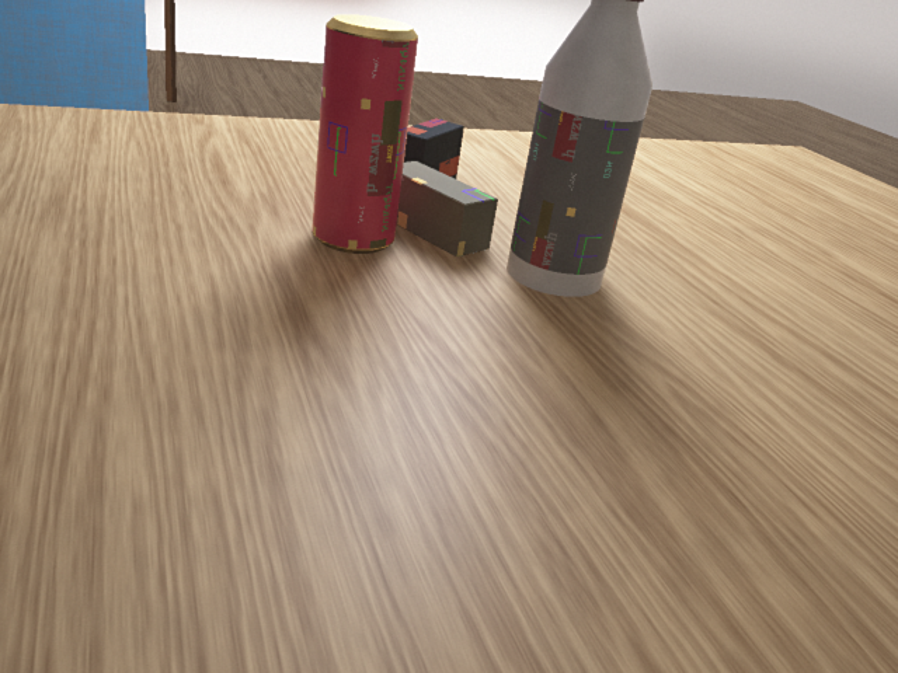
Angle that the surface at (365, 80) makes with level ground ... 90°
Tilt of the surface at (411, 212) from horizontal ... 90°
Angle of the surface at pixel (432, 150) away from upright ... 0°
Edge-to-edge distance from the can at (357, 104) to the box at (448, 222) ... 2 cm
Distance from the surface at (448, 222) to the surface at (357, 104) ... 10 cm
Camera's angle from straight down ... 62°
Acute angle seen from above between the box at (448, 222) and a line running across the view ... 46°
